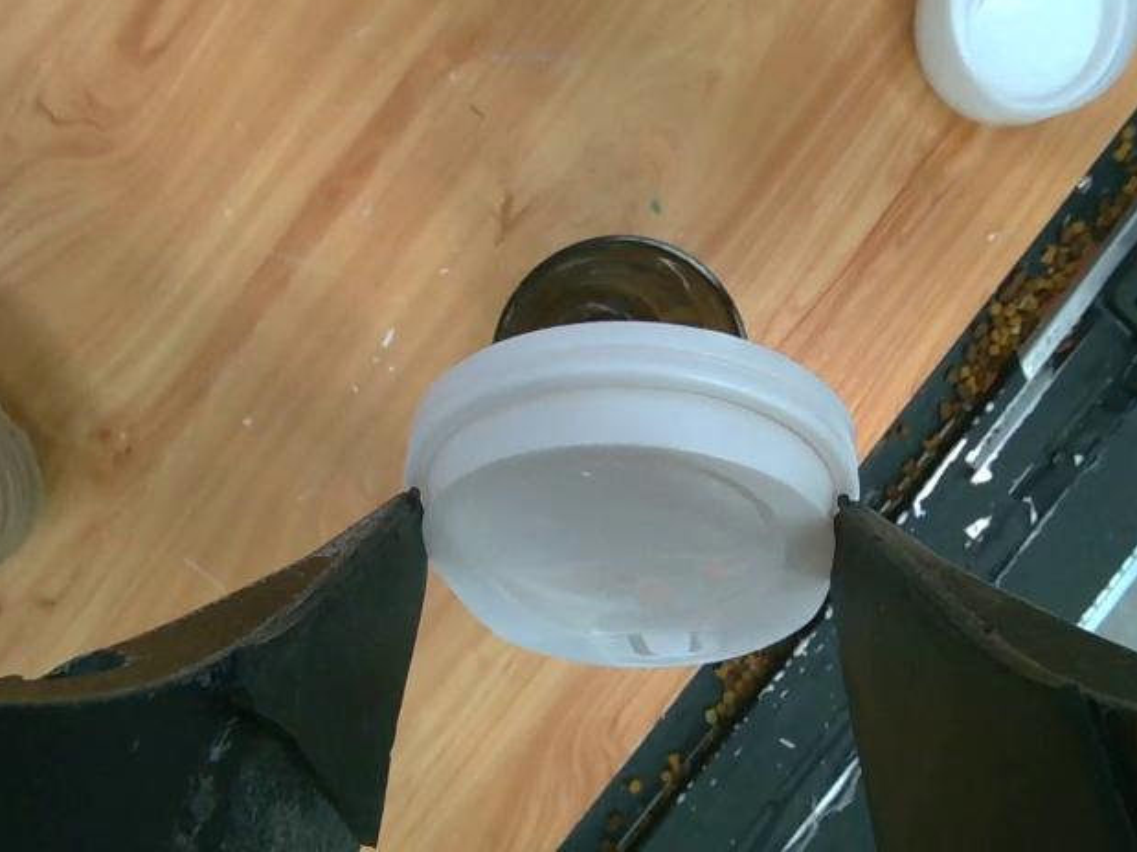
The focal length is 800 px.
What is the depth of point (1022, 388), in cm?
40.0
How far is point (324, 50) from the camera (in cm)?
33.0
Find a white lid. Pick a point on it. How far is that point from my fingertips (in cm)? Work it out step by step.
Where the fingertips would meet: pixel (631, 512), depth ≈ 14.9 cm
White lid: pixel (632, 448), depth ≈ 12.0 cm
Forward = object depth - fingertip depth = 12.0 - 14.9 = -2.9 cm
Right of the fingertips ≈ 0.0 cm
Down from the fingertips ≈ -1.3 cm
Straight-line distance = √(forward² + right² + down²) = √((-2.9)² + 0.0² + (-1.3)²) = 3.2 cm
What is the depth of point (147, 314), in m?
0.332
